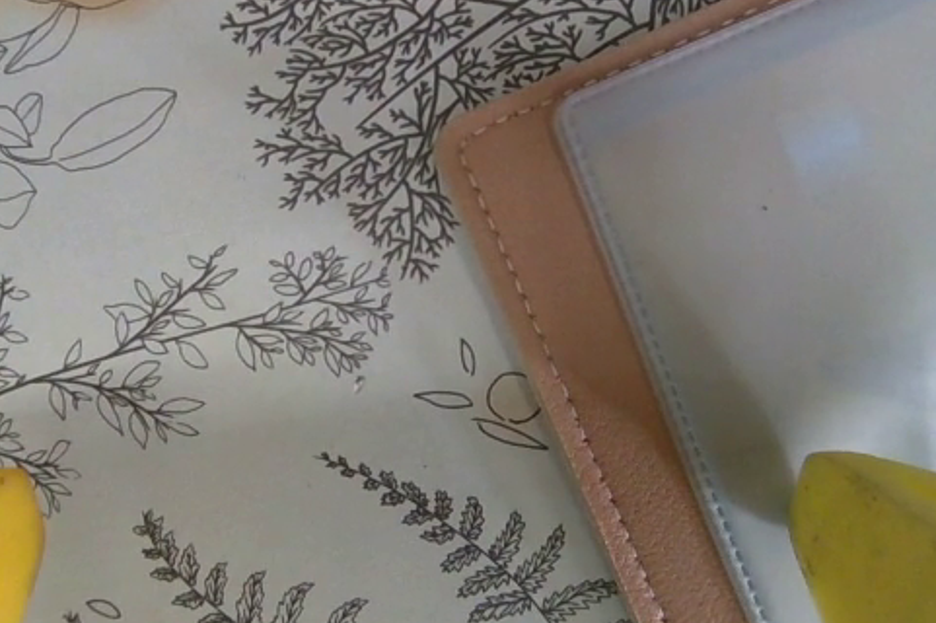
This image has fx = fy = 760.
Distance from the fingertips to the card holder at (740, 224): 5.5 cm.
